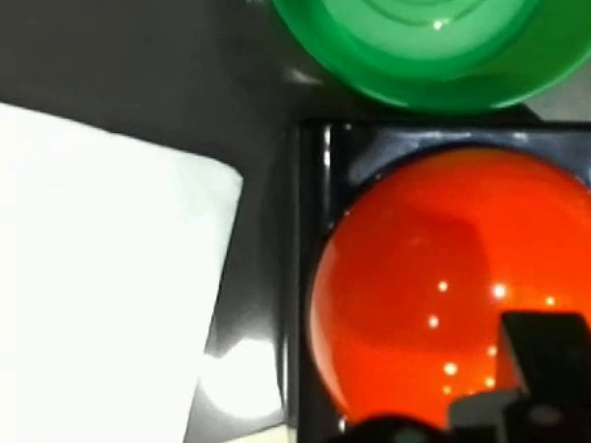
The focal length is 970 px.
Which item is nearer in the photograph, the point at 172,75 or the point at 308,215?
the point at 308,215

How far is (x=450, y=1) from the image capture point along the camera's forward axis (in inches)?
13.02

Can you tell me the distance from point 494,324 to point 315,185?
0.217ft

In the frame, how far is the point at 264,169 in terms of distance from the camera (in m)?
0.337

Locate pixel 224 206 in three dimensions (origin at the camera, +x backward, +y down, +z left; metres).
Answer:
(-0.336, -0.005, 0.024)

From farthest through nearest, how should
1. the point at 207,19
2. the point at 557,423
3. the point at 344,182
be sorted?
the point at 207,19
the point at 344,182
the point at 557,423

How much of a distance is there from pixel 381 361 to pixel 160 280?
0.391 feet

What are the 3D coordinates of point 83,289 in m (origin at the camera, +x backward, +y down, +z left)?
(-0.337, 0.024, 0.072)

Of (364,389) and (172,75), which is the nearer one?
(364,389)

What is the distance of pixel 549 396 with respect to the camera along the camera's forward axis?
0.130 metres

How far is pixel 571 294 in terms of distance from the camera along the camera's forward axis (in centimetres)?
23.7

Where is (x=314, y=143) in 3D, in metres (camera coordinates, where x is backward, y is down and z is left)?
(-0.267, -0.021, -0.006)

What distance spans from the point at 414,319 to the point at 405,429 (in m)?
0.120

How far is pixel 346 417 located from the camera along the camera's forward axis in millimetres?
258

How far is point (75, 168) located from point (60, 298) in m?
0.045

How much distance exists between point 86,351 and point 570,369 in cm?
23.0

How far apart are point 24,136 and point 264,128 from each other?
0.259 feet

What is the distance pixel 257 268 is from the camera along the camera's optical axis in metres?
0.341

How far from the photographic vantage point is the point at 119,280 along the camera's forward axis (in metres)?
0.337

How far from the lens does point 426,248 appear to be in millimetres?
239

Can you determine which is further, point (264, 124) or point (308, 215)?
point (264, 124)

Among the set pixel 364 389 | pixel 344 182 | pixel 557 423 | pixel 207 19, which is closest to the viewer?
pixel 557 423

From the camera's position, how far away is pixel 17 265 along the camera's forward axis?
1.099 ft
